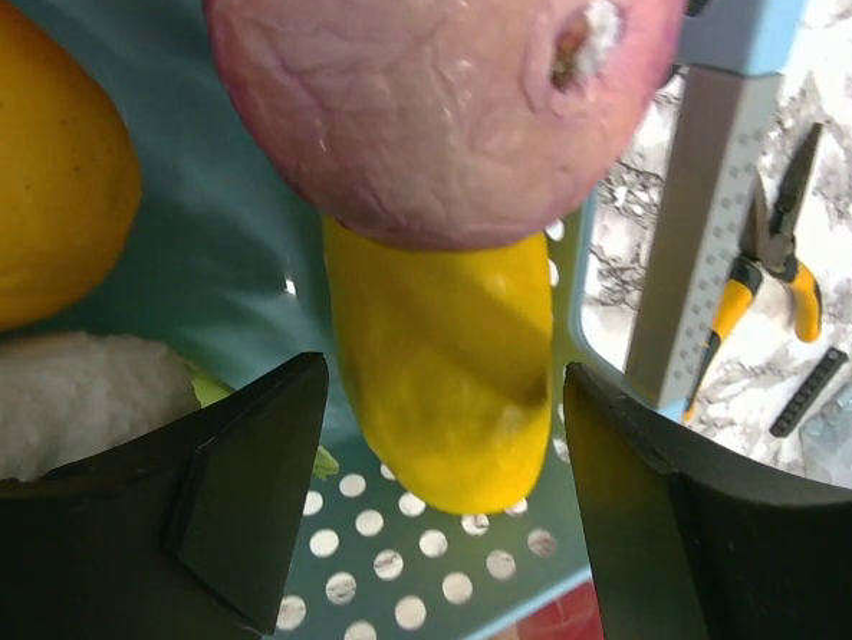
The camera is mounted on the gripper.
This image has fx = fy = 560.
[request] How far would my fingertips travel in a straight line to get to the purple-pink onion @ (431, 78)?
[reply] Roughly 9.7 cm.
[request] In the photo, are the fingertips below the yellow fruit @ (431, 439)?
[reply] No.
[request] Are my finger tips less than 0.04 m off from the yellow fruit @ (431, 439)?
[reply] Yes
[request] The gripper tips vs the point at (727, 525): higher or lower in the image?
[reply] Higher.
